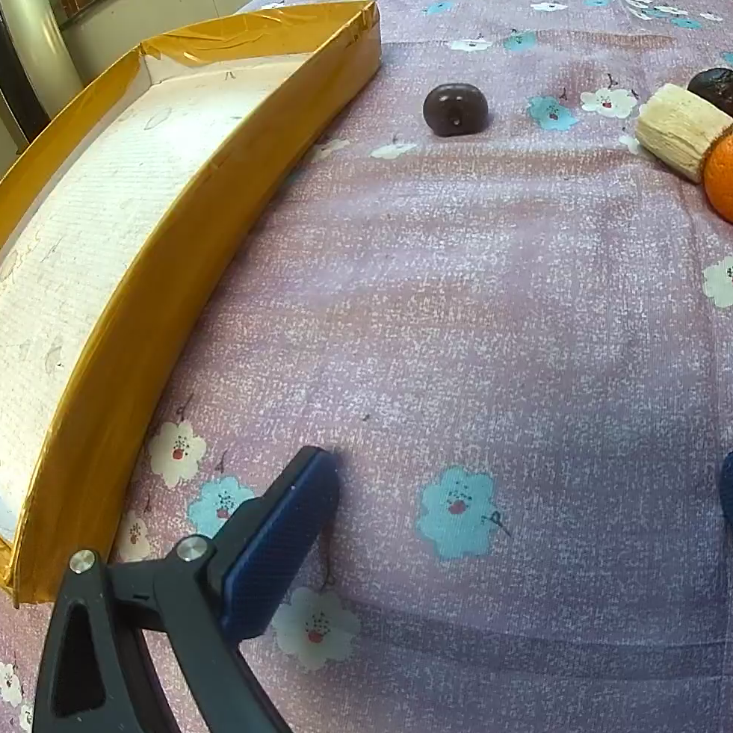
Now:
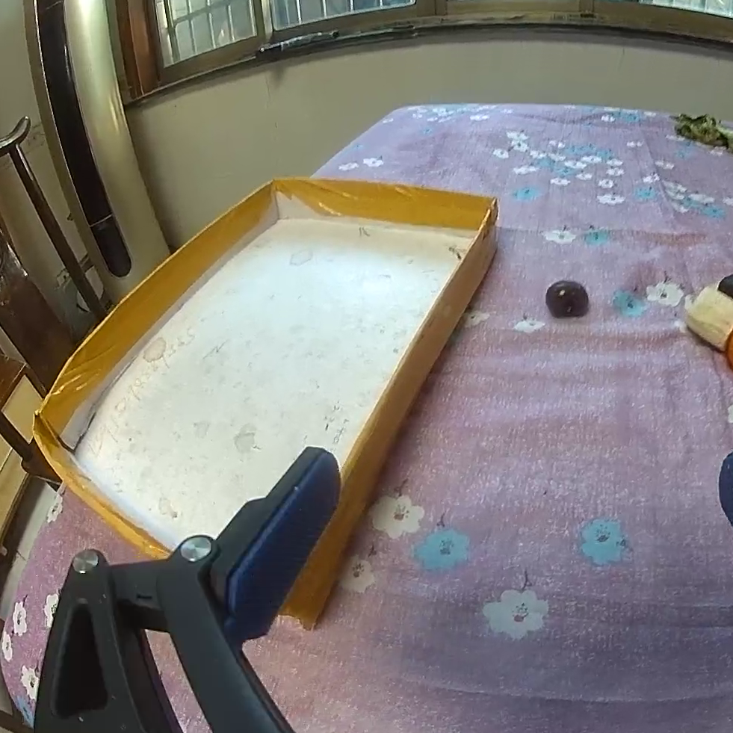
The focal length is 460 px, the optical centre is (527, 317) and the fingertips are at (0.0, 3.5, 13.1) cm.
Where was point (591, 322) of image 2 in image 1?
[489, 140]
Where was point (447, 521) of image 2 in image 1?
[227, 464]
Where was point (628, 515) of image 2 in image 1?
[508, 465]
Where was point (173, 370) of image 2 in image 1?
[16, 285]
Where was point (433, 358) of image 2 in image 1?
[247, 206]
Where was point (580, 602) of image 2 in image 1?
[410, 623]
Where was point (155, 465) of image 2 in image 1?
out of view
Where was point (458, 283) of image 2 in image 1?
[287, 99]
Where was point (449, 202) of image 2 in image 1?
[322, 15]
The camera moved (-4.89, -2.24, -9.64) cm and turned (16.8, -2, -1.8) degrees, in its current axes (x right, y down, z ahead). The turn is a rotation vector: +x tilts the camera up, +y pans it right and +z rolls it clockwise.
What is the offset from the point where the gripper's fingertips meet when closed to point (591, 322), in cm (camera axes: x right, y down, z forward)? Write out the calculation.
In image 1: (489, 140)
Lens distortion: small
With the camera's turn undone = (489, 140) rotated by (-16.8, 2, 1.8) degrees = (510, 282)
Parallax in x = 510 - 591 = -81 px
Pixels from centre = 510 - 527 = -17 px
Depth = (focal length · move right - pixels from centre · move ahead) / parallax = (460 · (-4.89) - (-17) · (-9.64)) / (-81) = (-2249.4 - 163.88) / (-81) = -2413.28 / (-81) = 29.8 cm
Right of the camera = (x - centre x) · depth / focal length = (591 - 527) · 29.8 / 460 = 4.1 cm
Down from the camera = (y - centre y) · depth / focal length = (322 - 317) · 29.8 / 460 = 0.3 cm
From the fingertips = (right, down, depth) - fingertips = (4.1, 0.3, 29.8) - (0.0, 3.5, 13.1) = (4.1, -3.2, 16.7) cm
If I closed now, would that point be between the fingertips? no
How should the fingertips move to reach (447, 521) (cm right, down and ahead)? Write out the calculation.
In image 1: (227, 464)
Lens distortion: too large to triangulate
Depth by eye ≈ 19.1 cm
Right of the camera ≈ -3.6 cm
Down from the camera ≈ 9.2 cm
From the fingertips = (right, down, depth) - fingertips = (-3.6, 9.2, 19.1) - (0.0, 3.5, 13.1) = (-3.6, 5.7, 6.0) cm
If I closed now, would that point be between the fingertips? no
